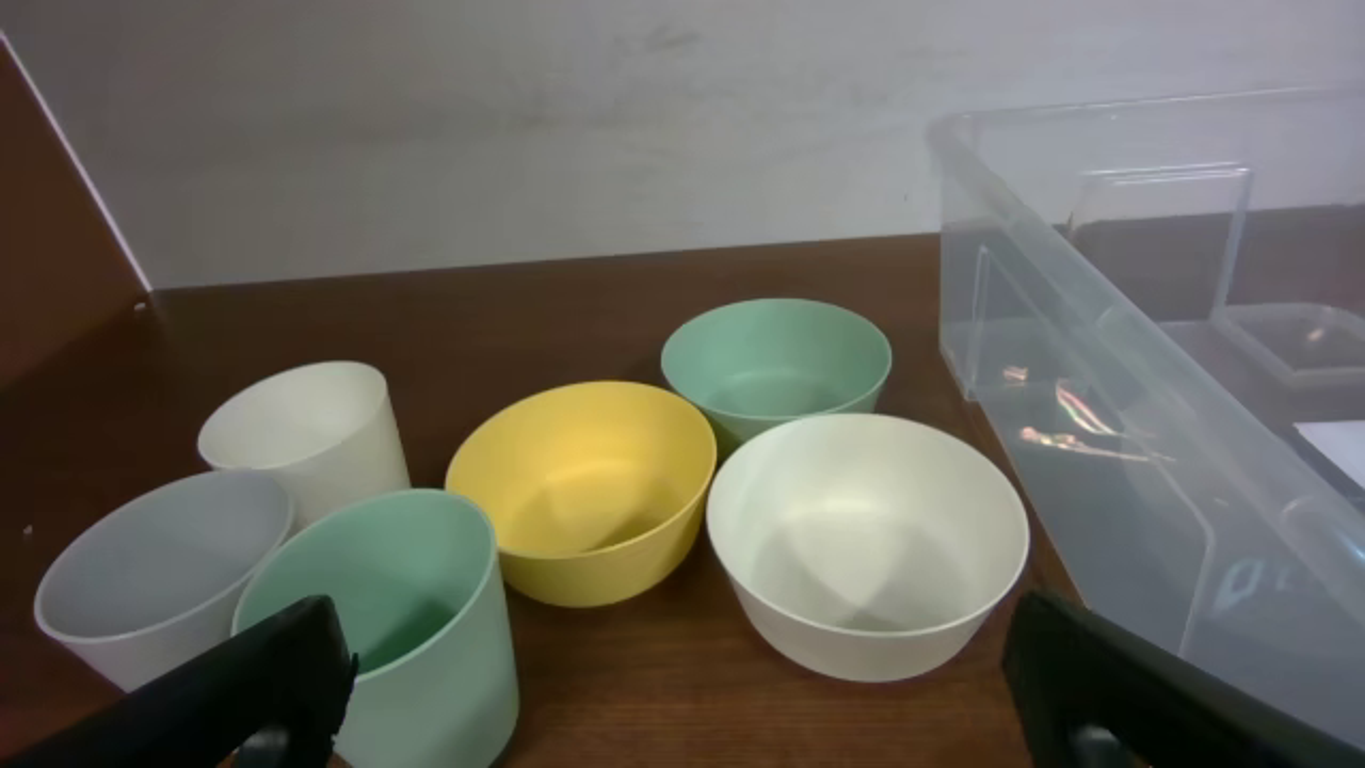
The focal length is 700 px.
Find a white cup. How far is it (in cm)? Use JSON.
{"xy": [864, 515], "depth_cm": 31.9}
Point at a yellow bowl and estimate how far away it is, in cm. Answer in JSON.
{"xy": [585, 468], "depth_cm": 36.3}
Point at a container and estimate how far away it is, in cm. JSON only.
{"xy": [1148, 476], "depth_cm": 21.1}
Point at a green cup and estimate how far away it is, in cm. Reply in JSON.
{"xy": [395, 553], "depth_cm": 25.0}
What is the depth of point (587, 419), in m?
0.359
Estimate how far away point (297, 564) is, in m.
0.225
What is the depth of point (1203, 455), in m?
0.172
